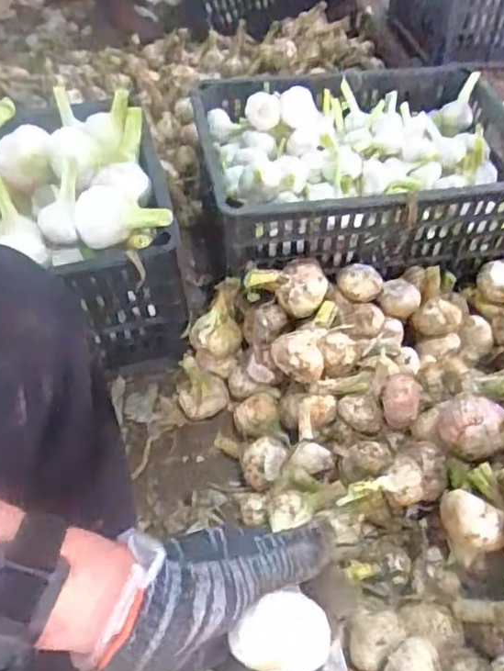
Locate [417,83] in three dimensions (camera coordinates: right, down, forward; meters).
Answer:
(0.257, -0.394, 0.896)

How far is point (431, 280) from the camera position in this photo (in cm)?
74.7

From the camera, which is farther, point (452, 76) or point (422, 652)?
point (452, 76)

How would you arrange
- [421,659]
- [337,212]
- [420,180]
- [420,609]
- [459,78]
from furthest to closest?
[459,78]
[420,180]
[337,212]
[420,609]
[421,659]

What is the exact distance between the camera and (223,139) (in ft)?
2.87

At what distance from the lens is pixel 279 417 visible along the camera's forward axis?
70.7cm

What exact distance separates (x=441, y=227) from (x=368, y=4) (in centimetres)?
77.6

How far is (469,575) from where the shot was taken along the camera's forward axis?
53.7 centimetres

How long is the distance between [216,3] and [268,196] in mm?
853

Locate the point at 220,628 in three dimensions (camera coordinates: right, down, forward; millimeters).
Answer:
(-15, 145, 297)

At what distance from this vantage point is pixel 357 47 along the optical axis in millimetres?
1210

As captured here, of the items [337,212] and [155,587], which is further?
[337,212]

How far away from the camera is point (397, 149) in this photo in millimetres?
810

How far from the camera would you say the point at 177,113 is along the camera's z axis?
3.497 feet

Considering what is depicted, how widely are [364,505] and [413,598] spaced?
0.09 meters

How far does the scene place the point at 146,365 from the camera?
0.76 metres

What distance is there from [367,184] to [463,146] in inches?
6.81

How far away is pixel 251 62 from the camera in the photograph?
118.5 centimetres

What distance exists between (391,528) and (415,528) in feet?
0.08

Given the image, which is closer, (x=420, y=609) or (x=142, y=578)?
(x=142, y=578)

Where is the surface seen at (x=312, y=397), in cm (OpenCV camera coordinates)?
(6.9, 7.0, 66.6)

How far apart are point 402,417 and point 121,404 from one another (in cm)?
34.2

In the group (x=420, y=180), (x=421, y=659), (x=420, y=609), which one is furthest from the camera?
(x=420, y=180)
